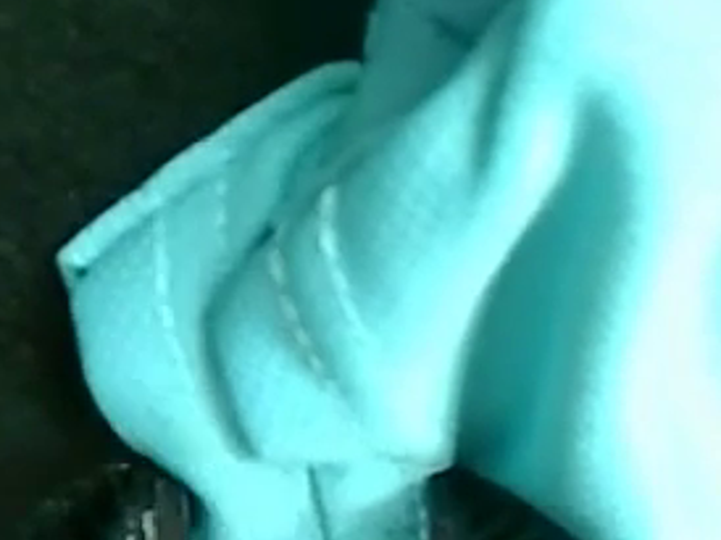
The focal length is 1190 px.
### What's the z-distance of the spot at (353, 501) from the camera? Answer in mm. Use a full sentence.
The depth of the spot at (353, 501) is 124 mm.

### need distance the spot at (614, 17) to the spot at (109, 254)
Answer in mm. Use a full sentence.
The estimated distance from the spot at (109, 254) to the spot at (614, 17) is 51 mm.

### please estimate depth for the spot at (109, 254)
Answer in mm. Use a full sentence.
In camera coordinates, the spot at (109, 254) has a depth of 116 mm.

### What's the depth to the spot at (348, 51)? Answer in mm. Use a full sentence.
From the look of it, the spot at (348, 51) is 110 mm from the camera.

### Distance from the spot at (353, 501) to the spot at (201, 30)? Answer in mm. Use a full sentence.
The spot at (201, 30) and the spot at (353, 501) sit about 51 mm from each other.

